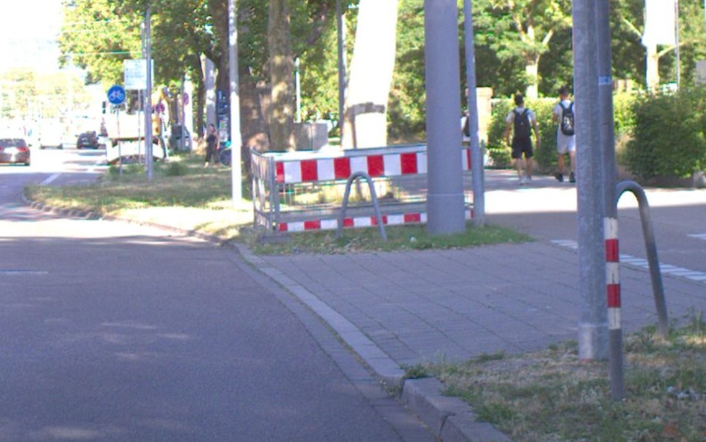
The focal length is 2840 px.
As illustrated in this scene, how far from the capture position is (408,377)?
15.8 metres

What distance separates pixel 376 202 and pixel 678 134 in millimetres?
14098

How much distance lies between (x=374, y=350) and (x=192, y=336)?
1.70 m

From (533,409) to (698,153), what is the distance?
3656 cm

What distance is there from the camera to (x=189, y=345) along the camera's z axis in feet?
59.4

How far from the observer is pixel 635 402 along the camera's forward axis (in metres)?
12.6

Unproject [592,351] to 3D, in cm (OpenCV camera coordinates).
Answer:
(137, 74, 1647)

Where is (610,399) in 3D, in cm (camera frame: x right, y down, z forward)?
(118, 81, 1316)

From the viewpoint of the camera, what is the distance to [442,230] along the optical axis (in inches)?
1260

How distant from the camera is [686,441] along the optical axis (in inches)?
445

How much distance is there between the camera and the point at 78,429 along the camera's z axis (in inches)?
504

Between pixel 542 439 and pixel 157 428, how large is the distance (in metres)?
2.09

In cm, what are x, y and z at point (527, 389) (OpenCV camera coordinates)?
(85, 81, 1398)

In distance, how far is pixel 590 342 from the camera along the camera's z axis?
17466mm

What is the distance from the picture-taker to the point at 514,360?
16002 mm

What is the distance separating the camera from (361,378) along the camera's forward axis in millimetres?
15640
